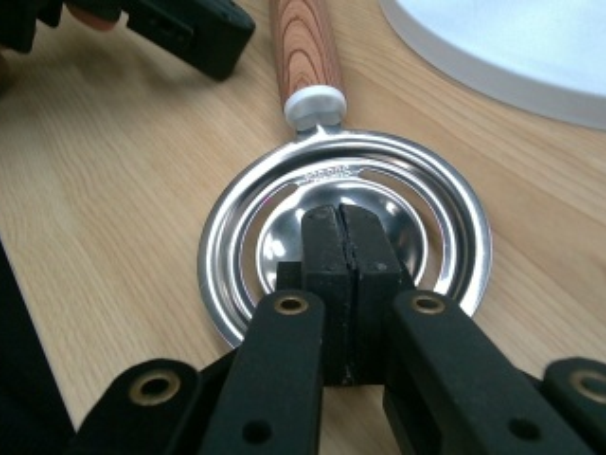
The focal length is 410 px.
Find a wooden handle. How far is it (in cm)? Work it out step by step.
Location: (305, 52)
Edge pixels: (275, 52), (333, 43)
Size in pixels = √((333 − 275)² + (52 − 43)²) = 59 px
Actual size ≈ 2.0 cm
Depth = focal length × actual size / size in pixels = 410 × 2.0 / 59 = 13.9 cm
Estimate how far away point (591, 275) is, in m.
0.104
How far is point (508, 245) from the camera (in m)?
0.112
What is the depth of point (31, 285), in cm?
12.7
